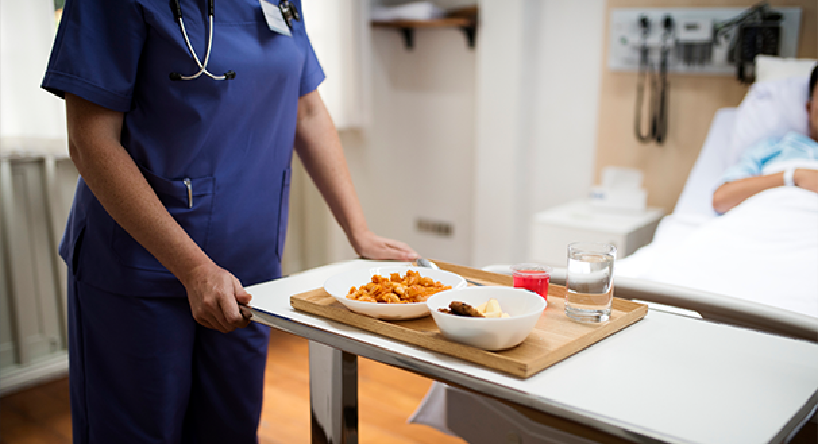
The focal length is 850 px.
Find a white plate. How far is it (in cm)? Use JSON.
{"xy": [386, 309], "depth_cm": 115.7}
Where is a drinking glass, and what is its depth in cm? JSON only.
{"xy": [590, 281], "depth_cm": 117.4}
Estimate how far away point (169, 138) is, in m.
1.404
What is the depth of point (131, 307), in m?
1.448
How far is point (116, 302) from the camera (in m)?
1.454
